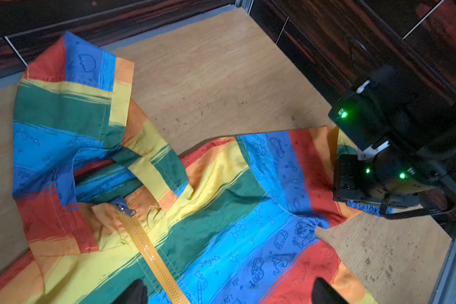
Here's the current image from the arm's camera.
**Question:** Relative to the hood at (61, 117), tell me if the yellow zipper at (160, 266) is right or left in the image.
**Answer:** Right.

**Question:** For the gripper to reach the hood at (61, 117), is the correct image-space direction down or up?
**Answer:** Up.

